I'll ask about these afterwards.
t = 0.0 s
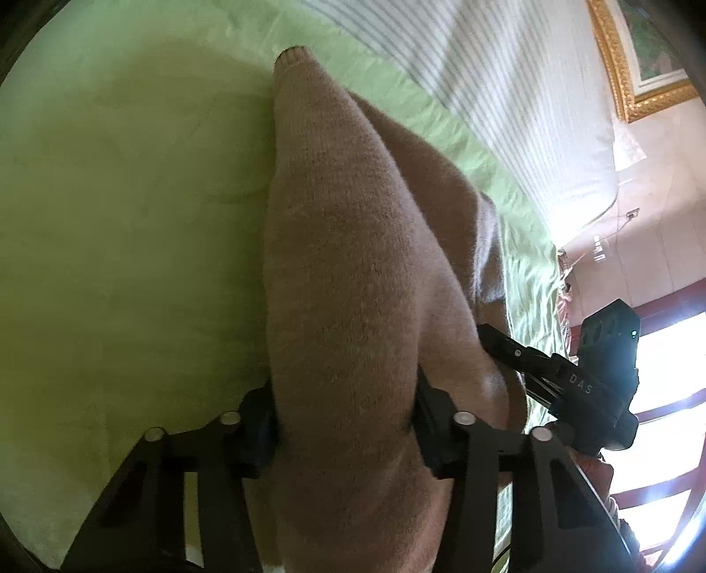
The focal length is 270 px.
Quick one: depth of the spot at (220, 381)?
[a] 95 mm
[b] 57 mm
a
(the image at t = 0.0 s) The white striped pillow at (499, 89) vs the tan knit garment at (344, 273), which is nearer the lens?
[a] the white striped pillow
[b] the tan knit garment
b
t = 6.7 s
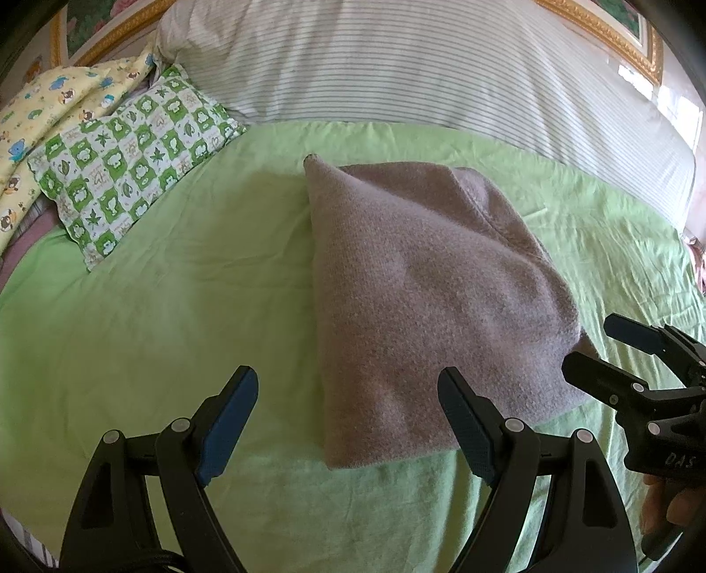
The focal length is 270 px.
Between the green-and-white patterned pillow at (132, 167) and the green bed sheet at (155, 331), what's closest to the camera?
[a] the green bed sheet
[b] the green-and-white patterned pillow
a
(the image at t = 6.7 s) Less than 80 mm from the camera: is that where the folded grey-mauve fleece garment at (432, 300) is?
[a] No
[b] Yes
a
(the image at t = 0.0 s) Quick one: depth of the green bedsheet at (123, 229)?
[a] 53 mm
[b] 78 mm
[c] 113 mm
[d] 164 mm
b
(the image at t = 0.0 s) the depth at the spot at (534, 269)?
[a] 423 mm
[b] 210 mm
a
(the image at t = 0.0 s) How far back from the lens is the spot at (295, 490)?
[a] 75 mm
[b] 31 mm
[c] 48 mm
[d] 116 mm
a
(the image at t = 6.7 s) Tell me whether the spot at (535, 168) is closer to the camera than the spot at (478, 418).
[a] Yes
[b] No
b
